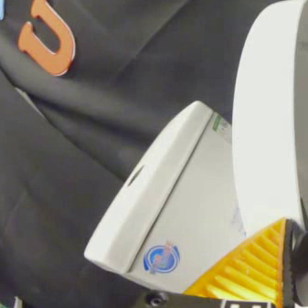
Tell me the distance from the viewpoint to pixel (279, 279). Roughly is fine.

9 centimeters.

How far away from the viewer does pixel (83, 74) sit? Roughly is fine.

I'd estimate 118 centimeters.

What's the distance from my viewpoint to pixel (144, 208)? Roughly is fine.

Looks like 40 centimeters.

